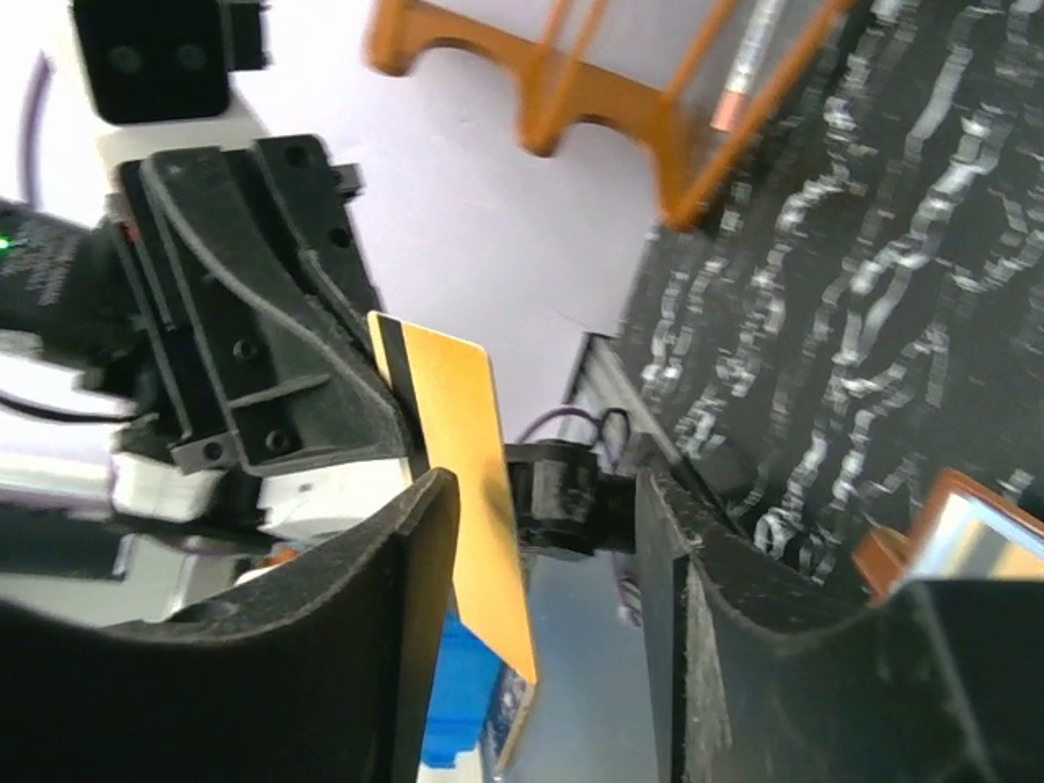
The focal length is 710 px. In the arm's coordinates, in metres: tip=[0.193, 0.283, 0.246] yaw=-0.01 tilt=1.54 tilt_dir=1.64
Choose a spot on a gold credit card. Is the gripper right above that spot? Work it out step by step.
Gold credit card: at (433, 366)
Where the gripper would land: (543, 482)
Offset right in the image: about -0.001 m
Offset up in the image: about 0.024 m
Image right, in the arm's axes = (cos(yaw), sin(yaw)) = (cos(-0.01), sin(-0.01)) = (1.000, -0.010)
Image up, in the arm's axes = (-sin(yaw), cos(yaw)) = (0.010, 1.000)
Move = offset right * image right + offset up * image up = -0.001 * (1.000, -0.010) + 0.024 * (0.010, 1.000) = (-0.001, 0.024) m
Goal = tip + move = (0.193, 0.283) + (-0.001, 0.024) = (0.192, 0.307) m
Distance to move = sqrt((-0.001)^2 + 0.024^2) = 0.024 m
Lined up (within 0.02 m)? 0.024 >= 0.02, so no
